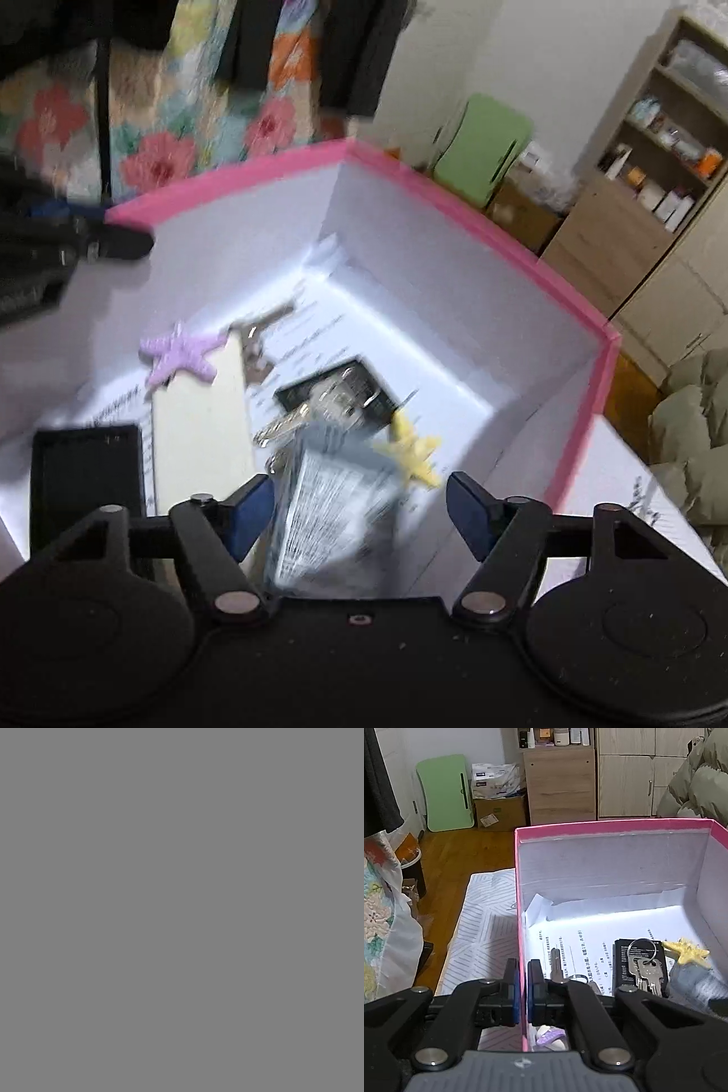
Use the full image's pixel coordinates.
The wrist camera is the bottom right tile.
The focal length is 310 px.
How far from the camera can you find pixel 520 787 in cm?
197.7

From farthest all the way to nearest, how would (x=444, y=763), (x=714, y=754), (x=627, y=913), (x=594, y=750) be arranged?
(x=444, y=763), (x=594, y=750), (x=714, y=754), (x=627, y=913)

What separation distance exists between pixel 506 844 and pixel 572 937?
1.77 meters

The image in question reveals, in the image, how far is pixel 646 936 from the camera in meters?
0.31

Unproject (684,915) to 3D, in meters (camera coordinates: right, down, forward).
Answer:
(0.156, 0.008, 0.328)

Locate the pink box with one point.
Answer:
[605,826]

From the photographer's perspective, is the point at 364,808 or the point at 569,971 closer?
the point at 569,971

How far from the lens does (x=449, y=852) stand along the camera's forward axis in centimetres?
197.1

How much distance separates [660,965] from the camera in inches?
10.49

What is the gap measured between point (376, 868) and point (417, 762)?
1.40 m

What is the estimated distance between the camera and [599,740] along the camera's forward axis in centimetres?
165.9

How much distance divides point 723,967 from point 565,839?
0.647ft

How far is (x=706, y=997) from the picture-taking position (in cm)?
22.2

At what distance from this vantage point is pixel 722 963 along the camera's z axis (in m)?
0.27

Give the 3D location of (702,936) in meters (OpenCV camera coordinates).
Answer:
(0.166, 0.030, 0.302)

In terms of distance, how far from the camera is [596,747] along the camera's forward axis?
1.69 metres

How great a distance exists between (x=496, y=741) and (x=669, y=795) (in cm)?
127.5

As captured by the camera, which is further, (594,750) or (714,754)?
(594,750)
